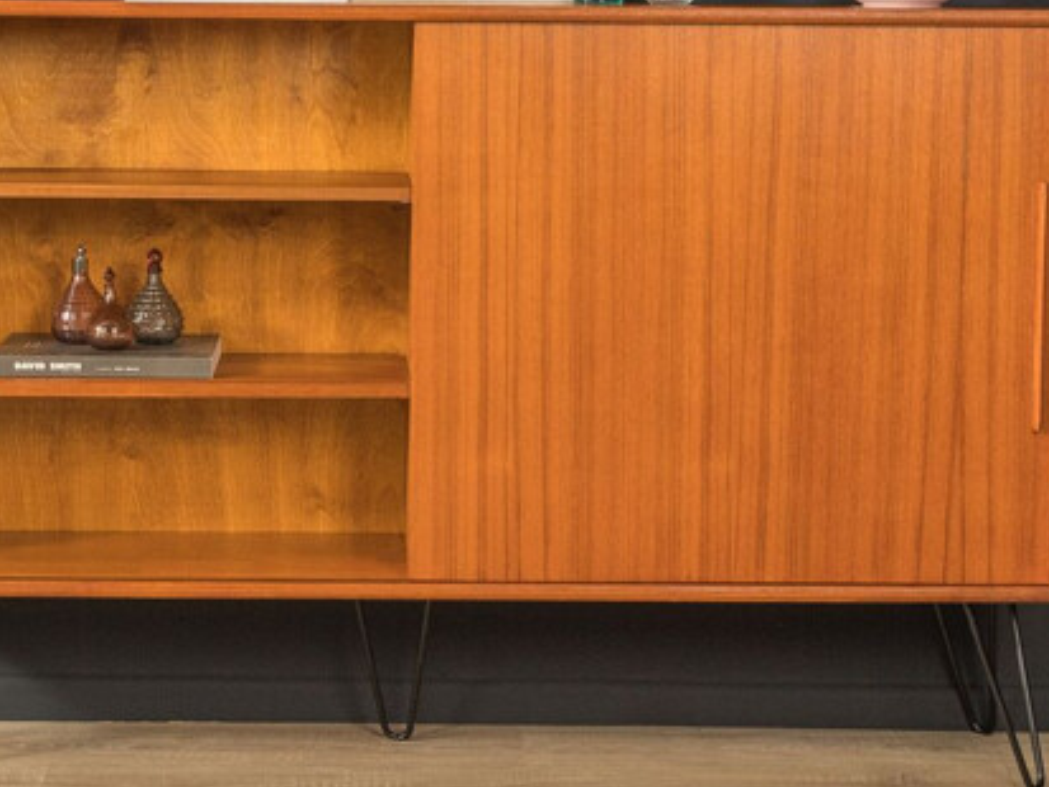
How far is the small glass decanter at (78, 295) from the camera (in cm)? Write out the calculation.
Opposite edges: (86, 248), (59, 342)
Physical size ≈ 16.2 cm
Apparent size = √((86 − 59)² + (342 − 248)²) = 98 px
Focal length ≈ 1990 px
Depth = focal length × physical size ÷ apparent size = 1990 × 16.2 ÷ 98 = 329.0 cm
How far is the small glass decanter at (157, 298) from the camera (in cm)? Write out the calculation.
Opposite edges: (150, 248), (170, 345)
Physical size ≈ 16.3 cm
Apparent size = √((170 − 150)² + (345 − 248)²) = 99 px
Depth = focal length × physical size ÷ apparent size = 1990 × 16.3 ÷ 99 = 327.6 cm
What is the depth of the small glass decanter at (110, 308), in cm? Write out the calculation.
Opposite edges: (105, 270), (130, 348)
Physical size ≈ 13.3 cm
Apparent size = √((130 − 105)² + (348 − 270)²) = 82 px
Depth = focal length × physical size ÷ apparent size = 1990 × 13.3 ÷ 82 = 322.8 cm
